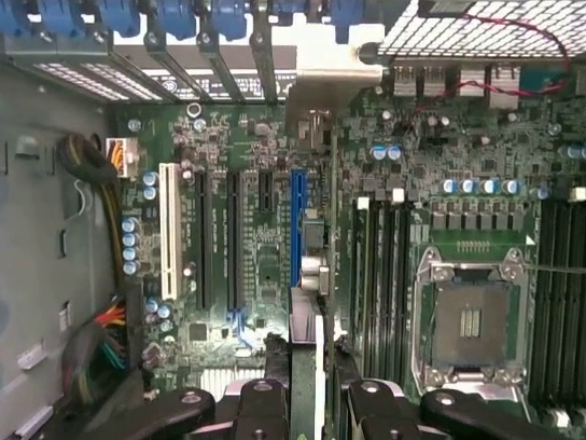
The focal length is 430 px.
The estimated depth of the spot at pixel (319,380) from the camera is 0.129 metres.
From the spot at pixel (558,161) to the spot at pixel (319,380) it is 0.237 metres.
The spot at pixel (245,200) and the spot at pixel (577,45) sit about 0.198 metres from each other.
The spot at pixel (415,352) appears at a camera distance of 0.284 metres.
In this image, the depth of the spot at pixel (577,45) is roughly 0.209 metres.
